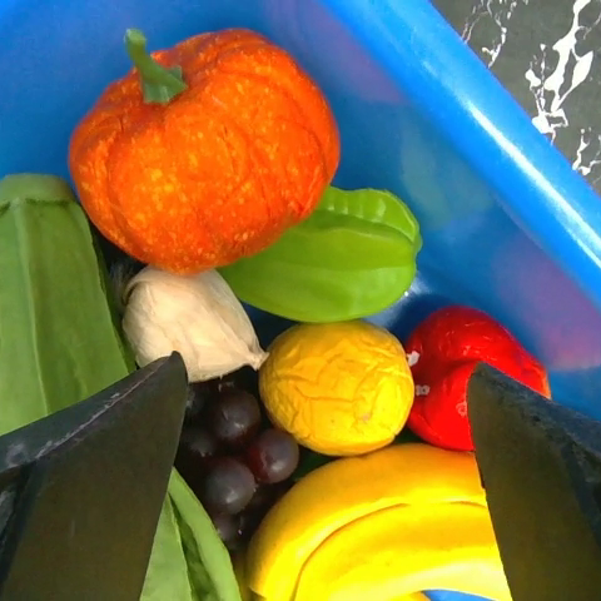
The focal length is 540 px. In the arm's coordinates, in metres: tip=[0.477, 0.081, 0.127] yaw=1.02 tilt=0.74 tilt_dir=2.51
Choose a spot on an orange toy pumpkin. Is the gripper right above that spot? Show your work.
Orange toy pumpkin: at (205, 147)
Going straight down, the gripper lands at: (317, 335)
Offset right in the image ≈ -0.030 m
Offset up in the image ≈ 0.060 m
Image right, in the arm's axes = (cos(yaw), sin(yaw)) = (cos(1.02), sin(1.02)) = (0.523, 0.852)
Image up, in the arm's axes = (-sin(yaw), cos(yaw)) = (-0.852, 0.523)
Move = offset right × image right + offset up × image up = -0.030 × (0.523, 0.852) + 0.060 × (-0.852, 0.523) = (-0.067, 0.006) m
New position = tip + move = (0.477, 0.081) + (-0.067, 0.006) = (0.410, 0.087) m
Distance to move = √((-0.067)² + 0.006²) = 0.067 m
Lined up (within 0.02 m)? 0.067 ≥ 0.02, so no
